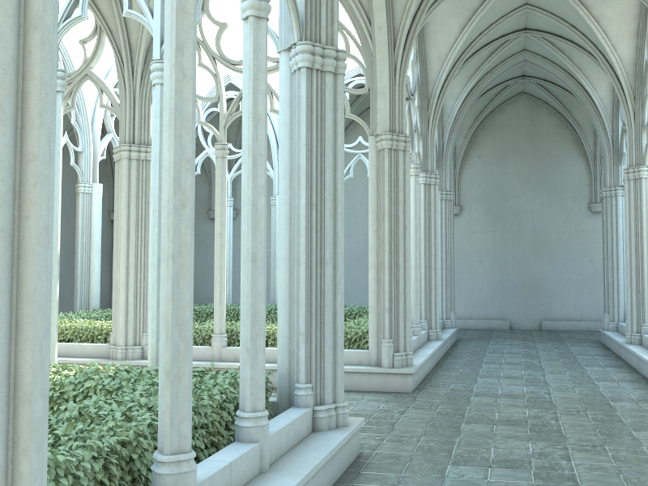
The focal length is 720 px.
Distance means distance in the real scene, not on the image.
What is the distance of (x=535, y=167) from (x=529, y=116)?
171 cm

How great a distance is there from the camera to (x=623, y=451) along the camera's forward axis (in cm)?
732

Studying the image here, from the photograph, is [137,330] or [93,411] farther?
[137,330]

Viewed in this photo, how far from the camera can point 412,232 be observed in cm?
1443

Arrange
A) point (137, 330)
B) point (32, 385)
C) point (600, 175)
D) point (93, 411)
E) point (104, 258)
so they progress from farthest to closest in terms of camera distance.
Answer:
point (104, 258) > point (600, 175) > point (137, 330) > point (93, 411) > point (32, 385)

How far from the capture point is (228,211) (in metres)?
21.4

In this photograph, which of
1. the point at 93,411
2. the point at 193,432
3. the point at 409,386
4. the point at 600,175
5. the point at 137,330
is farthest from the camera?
the point at 600,175

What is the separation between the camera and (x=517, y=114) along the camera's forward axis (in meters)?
23.4

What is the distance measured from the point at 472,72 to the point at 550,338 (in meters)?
7.65

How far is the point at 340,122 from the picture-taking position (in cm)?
710

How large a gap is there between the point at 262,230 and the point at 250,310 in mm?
615

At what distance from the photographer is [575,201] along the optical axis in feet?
75.0

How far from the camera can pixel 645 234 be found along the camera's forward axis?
14572mm

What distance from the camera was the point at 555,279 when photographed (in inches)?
903

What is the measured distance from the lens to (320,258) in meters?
6.96

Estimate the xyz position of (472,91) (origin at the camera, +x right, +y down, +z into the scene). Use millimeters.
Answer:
(4021, -4087, 19210)

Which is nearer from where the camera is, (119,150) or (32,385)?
(32,385)

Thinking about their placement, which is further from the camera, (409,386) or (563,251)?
(563,251)

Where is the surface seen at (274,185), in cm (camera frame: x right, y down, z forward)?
(-145, -167, 2109)

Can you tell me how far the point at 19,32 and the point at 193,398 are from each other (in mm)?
3373

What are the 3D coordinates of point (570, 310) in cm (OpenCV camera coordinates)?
(792, 217, 2277)

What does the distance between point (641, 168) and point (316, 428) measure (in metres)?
10.8

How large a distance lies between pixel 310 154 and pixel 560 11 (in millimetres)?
10558
